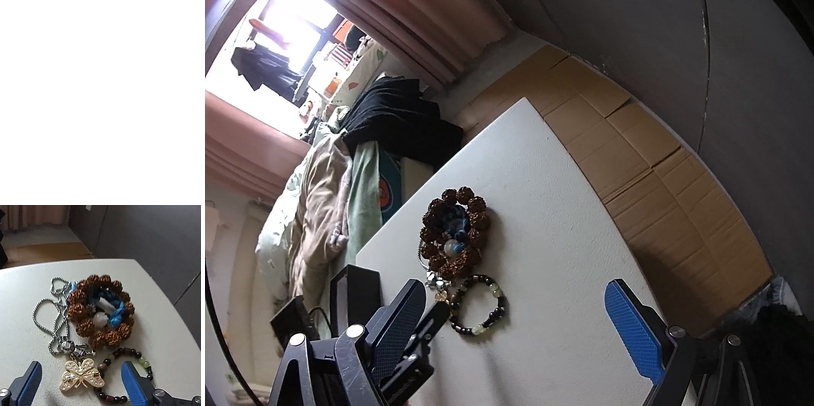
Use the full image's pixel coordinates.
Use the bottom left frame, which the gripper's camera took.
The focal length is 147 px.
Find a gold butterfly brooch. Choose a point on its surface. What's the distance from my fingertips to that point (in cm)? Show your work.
Where the fingertips would meet: pixel (80, 363), depth ~ 13.1 cm
Gold butterfly brooch: pixel (81, 376), depth ~ 12.9 cm
Ahead = object depth - fingertip depth = 12.9 - 13.1 = -0.2 cm
Right of the fingertips ~ 0.1 cm
Down from the fingertips ~ 1.3 cm
Straight-line distance = sqrt(ahead**2 + right**2 + down**2) = sqrt((-0.2)**2 + 0.1**2 + 1.3**2) = 1.3 cm
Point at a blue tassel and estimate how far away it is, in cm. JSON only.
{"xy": [115, 321], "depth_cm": 15.5}
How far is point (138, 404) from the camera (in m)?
0.073
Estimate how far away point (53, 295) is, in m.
0.184
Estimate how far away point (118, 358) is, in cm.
15.2
